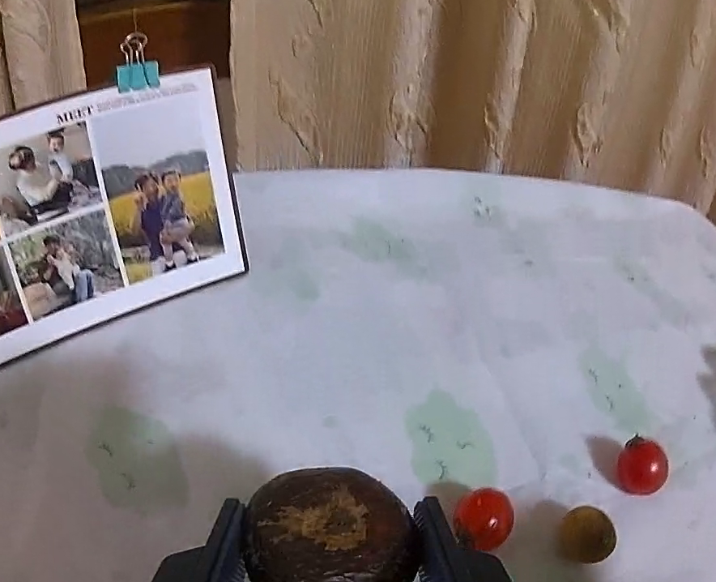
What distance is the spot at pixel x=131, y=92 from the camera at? 10.0 inches
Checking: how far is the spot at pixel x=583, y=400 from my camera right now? 10.5 inches
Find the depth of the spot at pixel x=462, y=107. 25.3 inches
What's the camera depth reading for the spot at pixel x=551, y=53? 24.9 inches
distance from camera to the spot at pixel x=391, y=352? 11.1 inches
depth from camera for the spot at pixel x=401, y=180 16.7 inches
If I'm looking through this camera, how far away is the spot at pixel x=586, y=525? 7.1 inches
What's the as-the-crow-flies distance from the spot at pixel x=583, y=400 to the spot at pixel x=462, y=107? 19.3 inches
